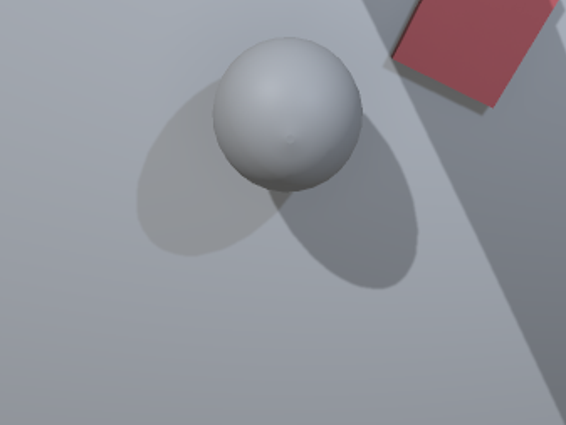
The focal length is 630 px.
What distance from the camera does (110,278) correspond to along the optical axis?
35.9cm

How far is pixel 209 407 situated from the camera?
0.40m

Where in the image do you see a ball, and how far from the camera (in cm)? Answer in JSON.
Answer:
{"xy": [288, 115], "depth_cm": 25.7}

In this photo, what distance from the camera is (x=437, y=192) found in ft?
1.12

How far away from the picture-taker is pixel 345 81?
27.0cm

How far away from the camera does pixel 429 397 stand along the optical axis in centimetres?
39.9

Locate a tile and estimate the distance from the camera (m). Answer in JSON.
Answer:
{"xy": [474, 22], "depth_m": 0.303}

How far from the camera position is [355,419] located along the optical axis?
1.329 feet

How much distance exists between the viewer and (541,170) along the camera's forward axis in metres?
0.34

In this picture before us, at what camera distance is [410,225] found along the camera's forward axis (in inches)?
13.79
